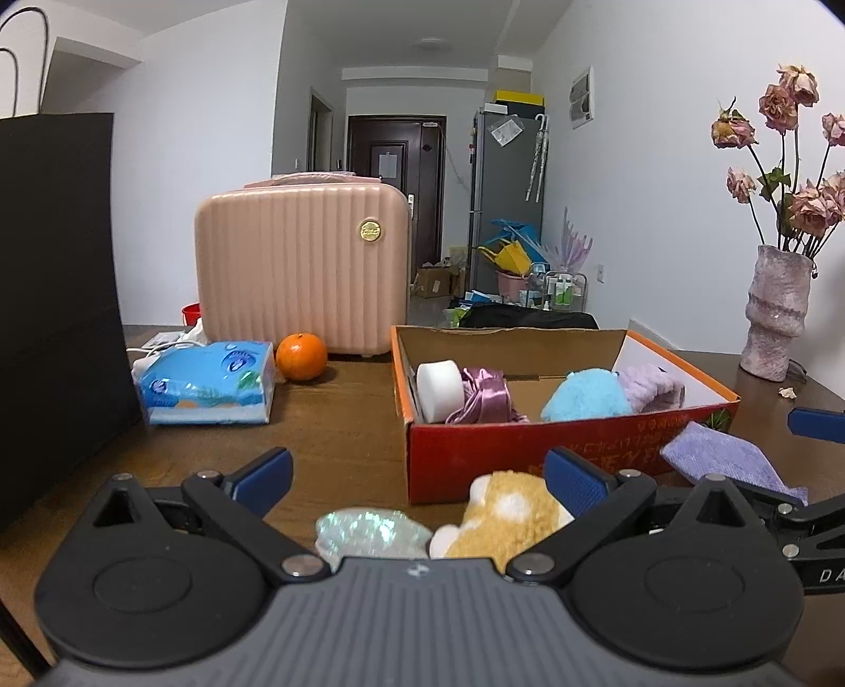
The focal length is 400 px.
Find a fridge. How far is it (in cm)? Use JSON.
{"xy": [500, 168], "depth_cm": 275.8}
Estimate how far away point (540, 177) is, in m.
2.762
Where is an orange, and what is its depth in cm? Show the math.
Pixel: (300, 356)
Opposite edges: (301, 333), (301, 381)
Size in the image = 381 - 333 = 48 px
Real size ≈ 5.9 cm
Depth = focal length × real size / size in the image = 400 × 5.9 / 48 = 49.2 cm
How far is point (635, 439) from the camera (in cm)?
27.9
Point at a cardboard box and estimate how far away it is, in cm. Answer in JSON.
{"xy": [444, 456], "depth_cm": 26.1}
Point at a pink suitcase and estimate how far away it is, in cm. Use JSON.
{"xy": [312, 256], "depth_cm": 48.3}
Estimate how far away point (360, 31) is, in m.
2.701
